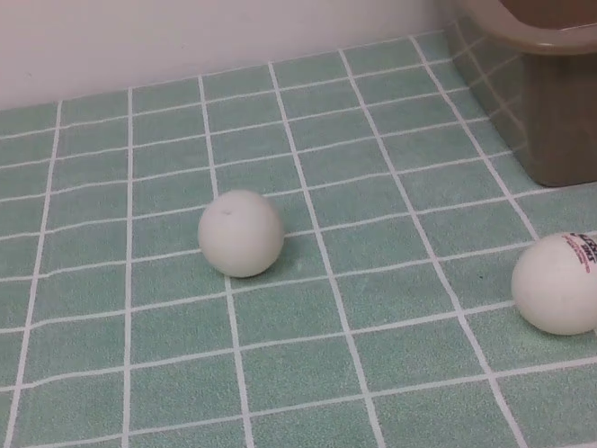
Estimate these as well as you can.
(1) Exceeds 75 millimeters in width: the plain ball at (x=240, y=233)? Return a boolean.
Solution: False
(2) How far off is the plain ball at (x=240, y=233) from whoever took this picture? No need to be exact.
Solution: Approximately 0.36 meters.
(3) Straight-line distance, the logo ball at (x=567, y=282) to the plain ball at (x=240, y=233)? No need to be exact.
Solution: Approximately 0.14 meters.
